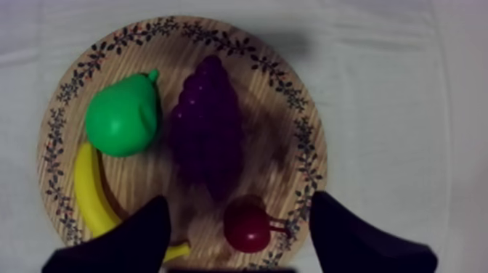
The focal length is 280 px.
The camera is 10.9 in above the tabletop.
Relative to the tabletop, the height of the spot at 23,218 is 0.0 in.
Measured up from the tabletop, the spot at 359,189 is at 0.0 in.
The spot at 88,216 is 1.3 in above the tabletop.
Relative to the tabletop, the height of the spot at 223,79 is 1.1 in.
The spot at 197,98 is 1.5 in above the tabletop.
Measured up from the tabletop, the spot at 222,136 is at 1.6 in.
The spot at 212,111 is 1.6 in above the tabletop.
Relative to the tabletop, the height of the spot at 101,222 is 1.3 in.
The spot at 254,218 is 1.5 in above the tabletop.
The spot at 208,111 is 1.6 in above the tabletop.
